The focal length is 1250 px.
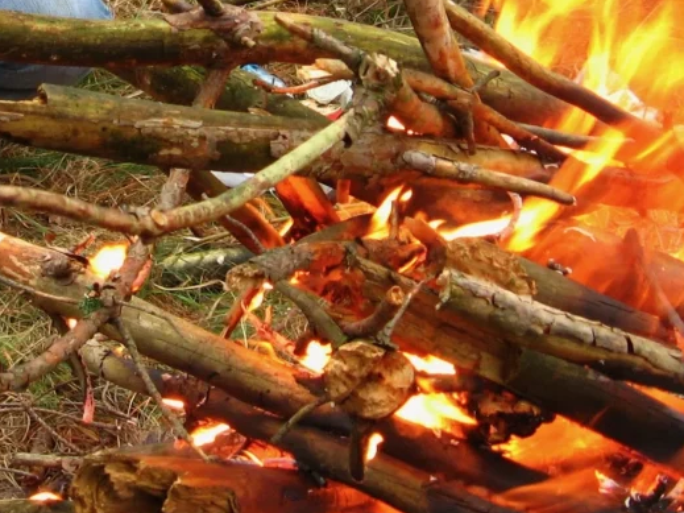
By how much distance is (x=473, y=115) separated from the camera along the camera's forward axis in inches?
82.3

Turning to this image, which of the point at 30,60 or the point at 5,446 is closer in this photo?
the point at 30,60

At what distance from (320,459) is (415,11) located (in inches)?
30.3

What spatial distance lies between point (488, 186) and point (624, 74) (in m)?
1.14

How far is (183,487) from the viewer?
1925mm

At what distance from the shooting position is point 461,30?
6.82 feet

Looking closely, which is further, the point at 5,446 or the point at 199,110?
the point at 5,446

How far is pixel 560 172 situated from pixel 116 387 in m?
1.40

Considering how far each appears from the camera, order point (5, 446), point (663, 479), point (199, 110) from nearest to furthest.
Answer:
point (199, 110), point (663, 479), point (5, 446)

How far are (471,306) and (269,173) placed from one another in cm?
43

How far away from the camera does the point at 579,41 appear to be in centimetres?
462

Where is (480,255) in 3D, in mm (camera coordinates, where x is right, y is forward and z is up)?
(211, 1912, 2)

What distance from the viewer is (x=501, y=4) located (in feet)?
15.6

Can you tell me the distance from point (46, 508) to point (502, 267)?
1.09 meters

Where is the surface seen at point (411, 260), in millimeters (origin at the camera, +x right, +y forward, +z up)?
(107, 1928, -6)

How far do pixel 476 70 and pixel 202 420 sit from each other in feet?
2.76

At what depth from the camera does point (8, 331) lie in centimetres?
335

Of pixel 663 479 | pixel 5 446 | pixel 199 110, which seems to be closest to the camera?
pixel 199 110

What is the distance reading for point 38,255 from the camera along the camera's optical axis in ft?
7.54

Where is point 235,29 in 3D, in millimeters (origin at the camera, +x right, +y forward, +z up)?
(-168, 1956, 357)

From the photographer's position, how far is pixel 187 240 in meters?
3.80

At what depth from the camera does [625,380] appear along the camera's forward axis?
2.03 m
